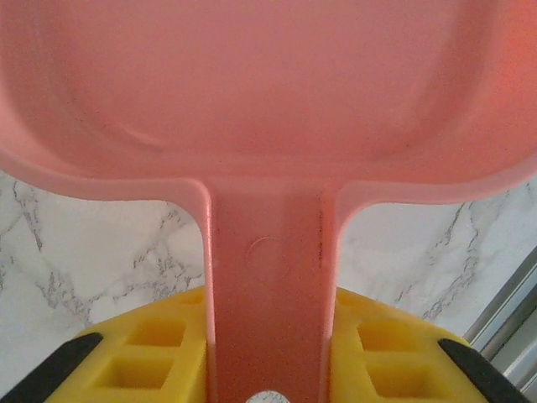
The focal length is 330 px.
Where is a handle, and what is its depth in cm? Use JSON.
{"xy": [271, 281], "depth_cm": 6.5}
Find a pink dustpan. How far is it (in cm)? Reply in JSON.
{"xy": [274, 117], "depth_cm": 9.1}
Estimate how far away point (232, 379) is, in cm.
6.9
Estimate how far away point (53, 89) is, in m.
0.08
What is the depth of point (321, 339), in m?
0.07
